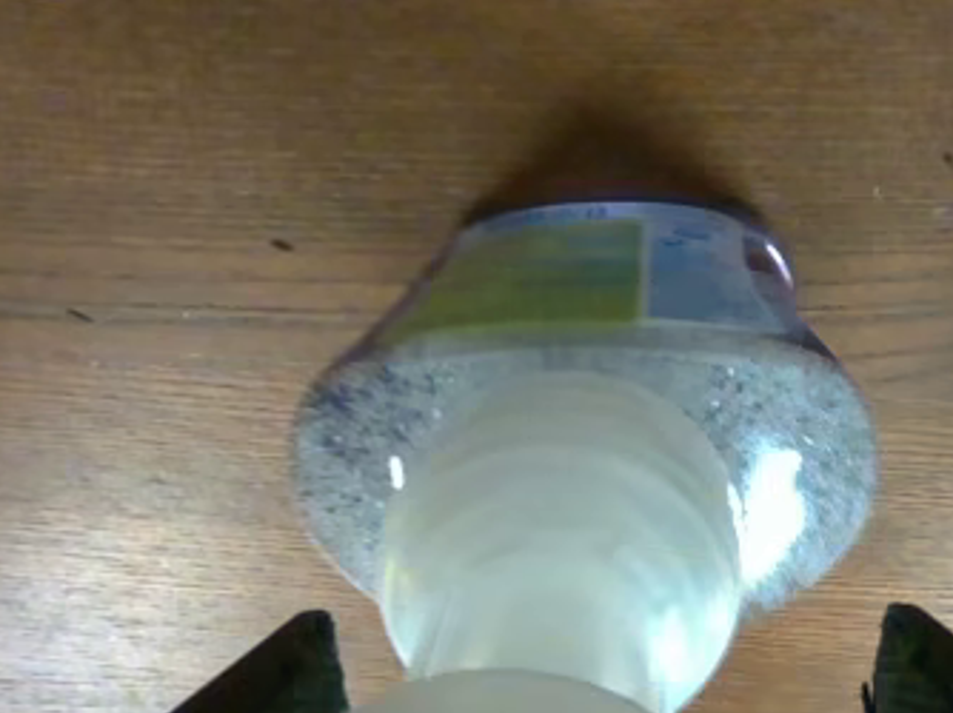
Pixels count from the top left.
how should u move the fingers to reach the bottle at (589, 432) (side, height, depth)
Answer:
0.003m to the left, 0.007m up, 0.033m forward
